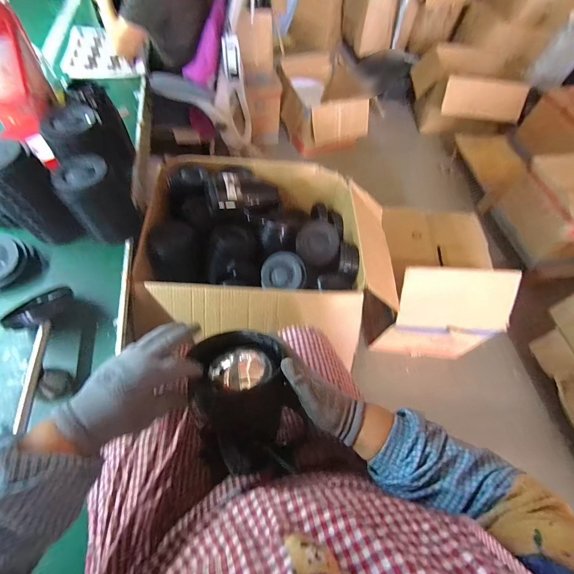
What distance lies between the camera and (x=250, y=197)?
96.5cm

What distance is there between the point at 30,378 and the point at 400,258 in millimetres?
1368

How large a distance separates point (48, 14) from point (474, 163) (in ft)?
8.13

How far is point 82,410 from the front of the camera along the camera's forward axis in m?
0.29

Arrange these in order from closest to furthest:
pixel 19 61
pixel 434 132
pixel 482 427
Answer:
pixel 19 61 < pixel 482 427 < pixel 434 132

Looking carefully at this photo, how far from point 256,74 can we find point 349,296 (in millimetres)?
1754

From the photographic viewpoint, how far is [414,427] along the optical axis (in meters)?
0.36

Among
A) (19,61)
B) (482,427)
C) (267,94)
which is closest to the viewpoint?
(19,61)

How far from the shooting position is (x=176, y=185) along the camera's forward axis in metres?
0.93

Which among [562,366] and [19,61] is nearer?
[19,61]

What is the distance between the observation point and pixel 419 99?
234.9cm

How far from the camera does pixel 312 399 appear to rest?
1.173 feet

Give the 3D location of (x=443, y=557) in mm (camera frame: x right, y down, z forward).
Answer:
(118, 204, 225)

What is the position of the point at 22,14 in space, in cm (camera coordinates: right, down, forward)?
(-119.2, -122.6, 134.3)

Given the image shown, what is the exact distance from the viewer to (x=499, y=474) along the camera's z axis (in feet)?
1.06

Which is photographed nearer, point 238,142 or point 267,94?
point 238,142

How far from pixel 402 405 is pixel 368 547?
129.3cm

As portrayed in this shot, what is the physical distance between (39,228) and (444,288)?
1424 millimetres

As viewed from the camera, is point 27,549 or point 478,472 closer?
point 27,549

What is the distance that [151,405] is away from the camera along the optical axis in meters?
0.33

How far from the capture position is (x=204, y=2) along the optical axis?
47.67 inches

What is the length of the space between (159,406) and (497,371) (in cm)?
160.9

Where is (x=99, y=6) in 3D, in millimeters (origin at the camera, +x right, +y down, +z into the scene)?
(-744, -1109, 1180)
